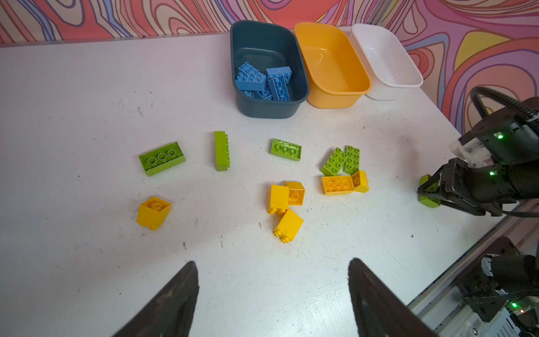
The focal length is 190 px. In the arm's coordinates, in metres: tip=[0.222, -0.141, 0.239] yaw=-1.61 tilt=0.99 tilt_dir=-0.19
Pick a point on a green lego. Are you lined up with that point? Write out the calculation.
Green lego: pixel (165, 157)
Spot straight below the gripper: (237, 276)
Error right in the image ≈ -0.137 m
Error up in the image ≈ 0.169 m
Image right, in the arm's axes = (cos(yaw), sin(yaw)) = (cos(-1.61), sin(-1.61)) = (-0.039, -0.999)
Image up, in the arm's axes = (-sin(yaw), cos(yaw)) = (0.999, -0.039)
Move = error right * image right + error up * image up = -0.137 * (-0.039, -0.999) + 0.169 * (0.999, -0.039) = (0.174, 0.130) m
Goal = tip + move = (0.222, -0.141) + (0.174, 0.130) = (0.396, -0.011) m
Distance to move = sqrt(0.174^2 + 0.130^2) = 0.217 m
Lined up (within 0.02 m)? 0.217 >= 0.02, so no
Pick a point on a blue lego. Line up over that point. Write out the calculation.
Blue lego: pixel (278, 86)
Spot straight below the gripper: (237, 276)
Error right in the image ≈ 0.060 m
Error up in the image ≈ 0.351 m
Image right, in the arm's axes = (cos(yaw), sin(yaw)) = (cos(-1.61), sin(-1.61)) = (-0.039, -0.999)
Image up, in the arm's axes = (-sin(yaw), cos(yaw)) = (0.999, -0.039)
Move = error right * image right + error up * image up = 0.060 * (-0.039, -0.999) + 0.351 * (0.999, -0.039) = (0.348, -0.074) m
Goal = tip + move = (0.222, -0.141) + (0.348, -0.074) = (0.570, -0.215) m
Distance to move = sqrt(0.348^2 + (-0.074)^2) = 0.356 m
Lined up before moving (within 0.02 m)? 0.356 >= 0.02, so no
